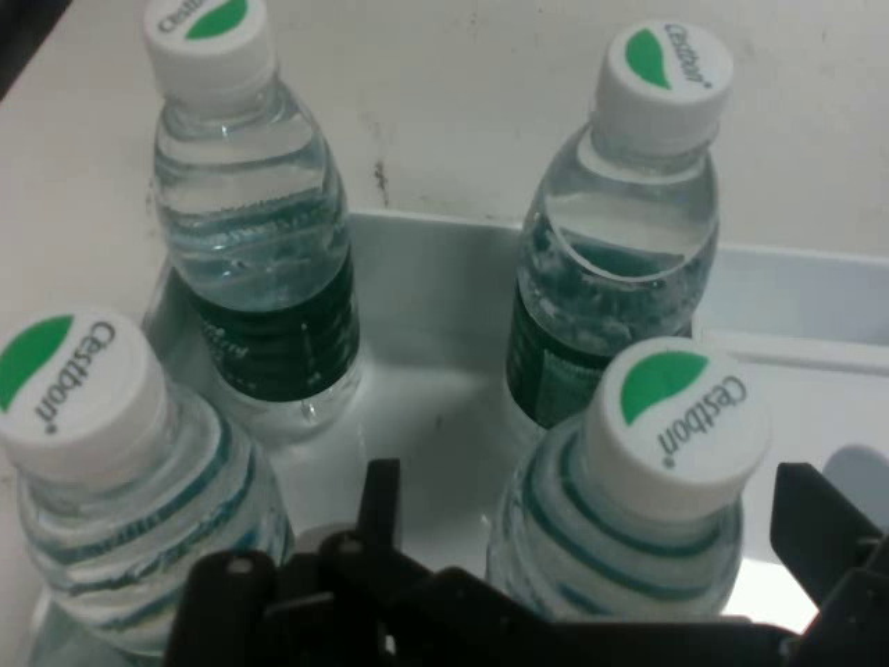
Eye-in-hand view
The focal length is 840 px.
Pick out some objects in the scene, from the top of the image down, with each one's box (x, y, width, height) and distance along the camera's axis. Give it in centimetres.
clear plastic water bottle: [144, 0, 216, 442]; 24.6 cm
clear plastic water bottle: [506, 21, 226, 413]; 23.6 cm
white plastic tray: [144, 213, 745, 418]; 36.1 cm
clear plastic water bottle: [0, 308, 293, 348]; 16.6 cm
clear plastic water bottle: [488, 338, 283, 282]; 16.4 cm

